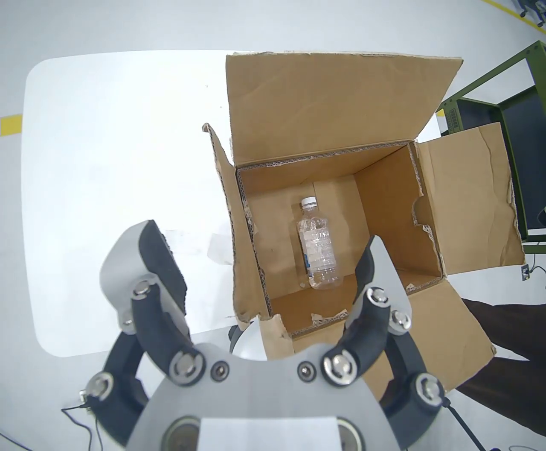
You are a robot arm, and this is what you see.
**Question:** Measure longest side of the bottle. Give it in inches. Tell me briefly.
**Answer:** I make the bottle about 7.2 inches.

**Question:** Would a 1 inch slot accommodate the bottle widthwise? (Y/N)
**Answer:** N

